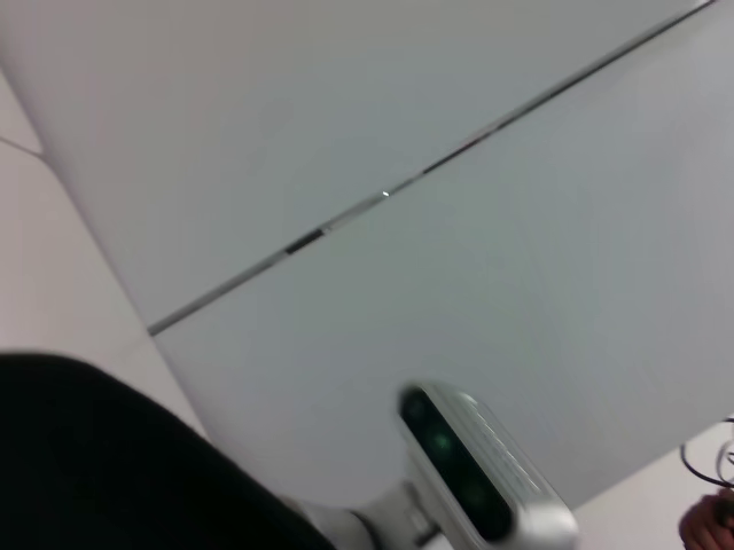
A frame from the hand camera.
How far is the spot at pixel (590, 282) from me, looking through this camera (mm)? Leave out the unit.
675
what's the real distance the spot at pixel (523, 158) to the spot at pixel (436, 296)
(in mm) Leave out the unit.
157
Next, the distance between the spot at pixel (665, 320) and the spot at pixel (590, 282). (in mm) Leave out the unit.
80
